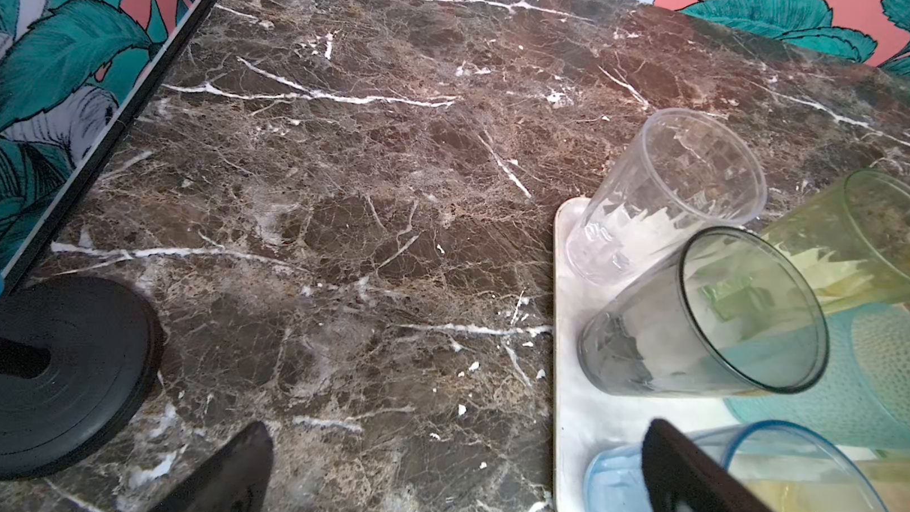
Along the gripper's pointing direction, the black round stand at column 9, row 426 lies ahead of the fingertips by 3.3 in.
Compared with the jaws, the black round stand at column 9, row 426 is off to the left.
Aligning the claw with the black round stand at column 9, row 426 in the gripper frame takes 10.1 in left and 4.2 in down.
